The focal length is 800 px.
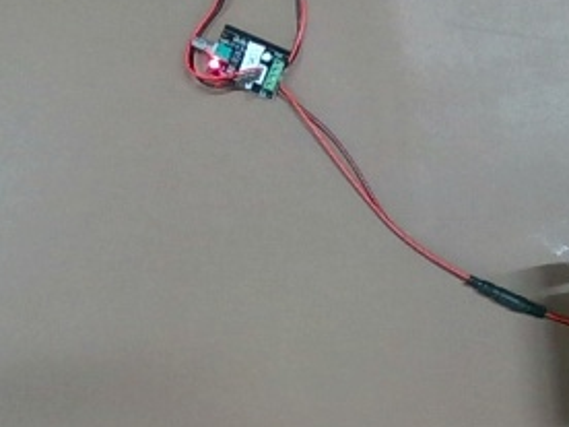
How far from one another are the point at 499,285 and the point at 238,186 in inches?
7.81

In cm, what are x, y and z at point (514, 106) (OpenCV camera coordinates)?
(15.9, -7.3, 56.3)

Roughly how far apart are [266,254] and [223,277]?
0.035 m

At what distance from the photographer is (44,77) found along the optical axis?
1.875 ft

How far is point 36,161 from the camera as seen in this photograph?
22.56 inches

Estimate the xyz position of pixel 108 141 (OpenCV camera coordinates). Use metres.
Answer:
(-0.124, -0.050, 0.571)

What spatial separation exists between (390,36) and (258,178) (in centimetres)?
13.3

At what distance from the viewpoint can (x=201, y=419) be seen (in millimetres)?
573

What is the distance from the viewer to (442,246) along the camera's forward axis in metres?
0.566

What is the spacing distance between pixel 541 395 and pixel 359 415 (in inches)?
5.20

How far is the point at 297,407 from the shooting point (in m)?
0.571

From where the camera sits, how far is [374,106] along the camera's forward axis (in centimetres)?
56.6

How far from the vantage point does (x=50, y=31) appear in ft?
1.872

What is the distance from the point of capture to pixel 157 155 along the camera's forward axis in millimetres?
571

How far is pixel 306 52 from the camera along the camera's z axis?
0.566 meters

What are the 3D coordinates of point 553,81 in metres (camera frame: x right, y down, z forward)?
(0.186, -0.090, 0.562)

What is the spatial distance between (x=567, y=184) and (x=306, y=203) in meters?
0.184

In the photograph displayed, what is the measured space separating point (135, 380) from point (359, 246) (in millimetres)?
190
